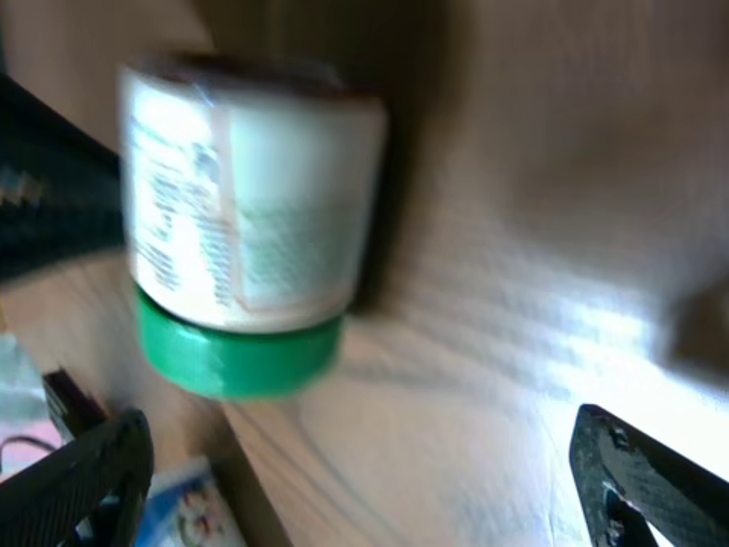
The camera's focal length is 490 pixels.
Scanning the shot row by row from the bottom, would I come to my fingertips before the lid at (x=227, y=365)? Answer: Yes.
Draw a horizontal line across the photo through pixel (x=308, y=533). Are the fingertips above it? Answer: Yes.
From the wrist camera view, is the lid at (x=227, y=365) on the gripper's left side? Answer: Yes.
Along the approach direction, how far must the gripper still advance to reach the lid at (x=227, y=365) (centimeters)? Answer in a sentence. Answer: To be level with the lid at (x=227, y=365), the gripper must still advance 3.4 centimeters.
